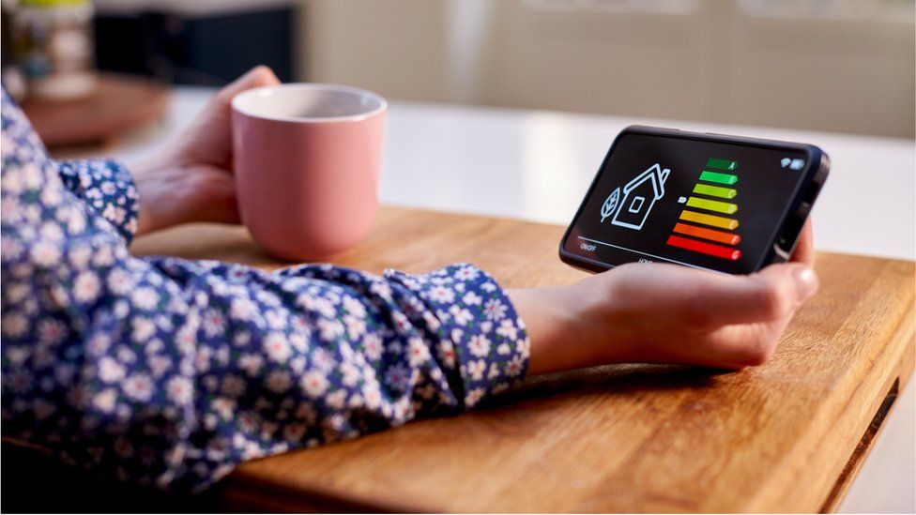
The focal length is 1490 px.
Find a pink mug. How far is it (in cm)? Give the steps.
Pixel: (307, 166)
Edges: (303, 260), (311, 83)
Apparent span = √((311 − 303)² + (260 − 83)²) = 177 px
True span ≈ 10.9 cm
Depth = focal length × true span / apparent span = 1490 × 10.9 / 177 = 91.8 cm
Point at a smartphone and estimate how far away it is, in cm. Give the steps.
Pixel: (694, 201)
Edges: (572, 219), (822, 186)
Apparent span = √((822 − 572)² + (219 − 186)²) = 252 px
True span ≈ 13.4 cm
Depth = focal length × true span / apparent span = 1490 × 13.4 / 252 = 79.2 cm
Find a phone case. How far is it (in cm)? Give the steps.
Pixel: (785, 221)
Edges: (576, 210), (822, 186)
Apparent span = √((822 − 576)² + (210 − 186)²) = 247 px
True span ≈ 12.5 cm
Depth = focal length × true span / apparent span = 1490 × 12.5 / 247 = 75.4 cm
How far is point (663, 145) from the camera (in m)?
0.83
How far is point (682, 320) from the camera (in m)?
0.75
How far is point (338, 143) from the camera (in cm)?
90.4
